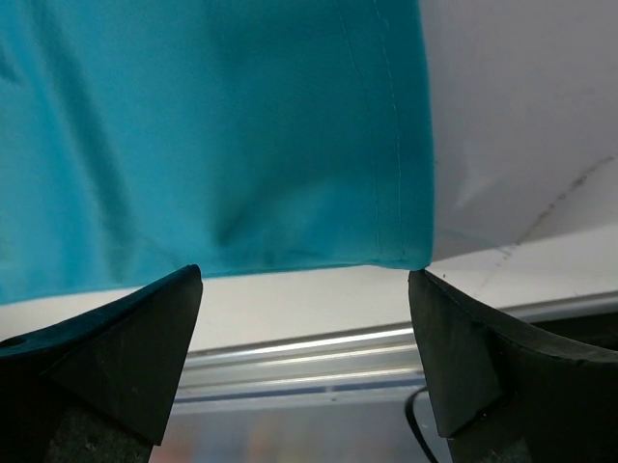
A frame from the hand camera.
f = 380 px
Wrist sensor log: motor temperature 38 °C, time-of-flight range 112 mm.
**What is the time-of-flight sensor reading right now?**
The time-of-flight sensor reads 112 mm.

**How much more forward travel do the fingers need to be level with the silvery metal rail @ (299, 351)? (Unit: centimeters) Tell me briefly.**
0.9 cm in the pointing direction.

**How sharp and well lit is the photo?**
Rather dim and slightly blurry

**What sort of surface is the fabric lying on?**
A white, marble-look surface

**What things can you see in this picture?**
A teal cloth, a pale surface with grey veining, a silvery metal rail, a dark thin cable and two dark gripper fingers.

